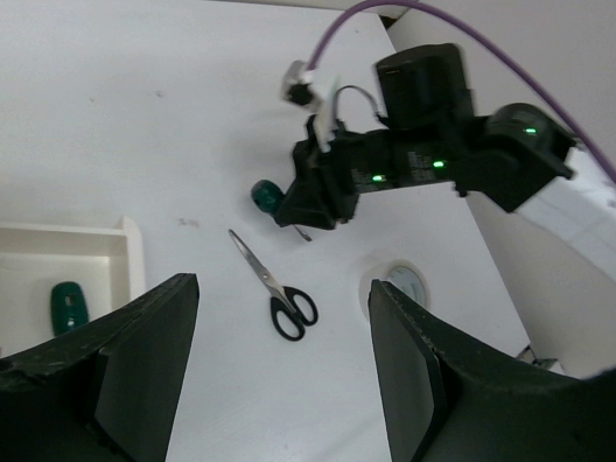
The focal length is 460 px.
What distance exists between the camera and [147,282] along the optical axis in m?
0.48

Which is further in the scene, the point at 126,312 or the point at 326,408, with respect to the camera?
the point at 326,408

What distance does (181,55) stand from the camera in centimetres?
59.7

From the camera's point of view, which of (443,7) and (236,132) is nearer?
(236,132)

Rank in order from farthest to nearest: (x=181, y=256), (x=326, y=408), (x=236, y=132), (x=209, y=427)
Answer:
(x=236, y=132) → (x=326, y=408) → (x=181, y=256) → (x=209, y=427)

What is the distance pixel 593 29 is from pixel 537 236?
34.5 cm

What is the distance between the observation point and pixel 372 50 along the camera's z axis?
2.835ft

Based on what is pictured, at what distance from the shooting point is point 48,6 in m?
0.51

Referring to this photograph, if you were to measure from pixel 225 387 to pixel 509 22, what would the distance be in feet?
2.44

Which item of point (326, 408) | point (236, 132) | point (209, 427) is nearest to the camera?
point (209, 427)

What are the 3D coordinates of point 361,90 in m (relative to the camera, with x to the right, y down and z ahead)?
(0.090, -0.238, 0.781)

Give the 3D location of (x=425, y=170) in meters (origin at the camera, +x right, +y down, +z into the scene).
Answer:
(0.105, -0.054, 0.414)

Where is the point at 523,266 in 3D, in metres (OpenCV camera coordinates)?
(0.408, 0.068, 0.874)

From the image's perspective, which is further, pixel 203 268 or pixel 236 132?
pixel 236 132

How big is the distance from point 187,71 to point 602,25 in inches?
24.24

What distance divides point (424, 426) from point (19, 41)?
1.858ft

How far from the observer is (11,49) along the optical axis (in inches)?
18.48

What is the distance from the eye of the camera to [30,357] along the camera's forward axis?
0.08 metres

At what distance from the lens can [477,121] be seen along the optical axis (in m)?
0.40

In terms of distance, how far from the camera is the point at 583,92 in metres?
0.73

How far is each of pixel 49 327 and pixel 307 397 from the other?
29.2 cm

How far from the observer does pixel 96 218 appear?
467 millimetres

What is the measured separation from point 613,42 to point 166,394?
32.28 inches
